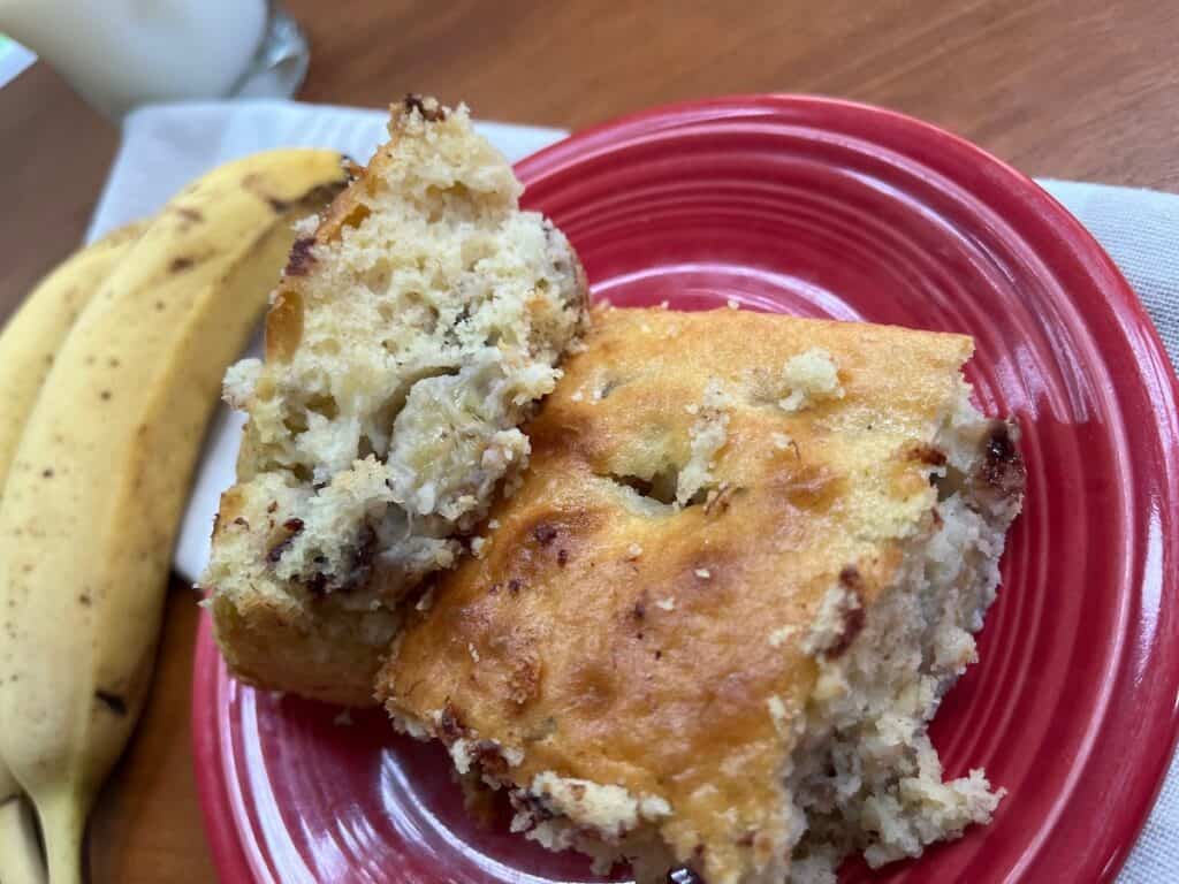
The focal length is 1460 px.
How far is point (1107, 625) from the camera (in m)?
0.201
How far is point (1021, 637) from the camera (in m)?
0.210
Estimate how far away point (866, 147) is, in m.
0.244
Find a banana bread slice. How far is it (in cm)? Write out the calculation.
Location: (385, 402)
Endpoints: (272, 685), (484, 143)
Size in the image = √((484 - 272)² + (685 - 143)²) = 582 px
Actual size ≈ 8.5 cm
Distance = focal length · actual size / size in the image = 1460 · 8.5 / 582 = 21.3 cm
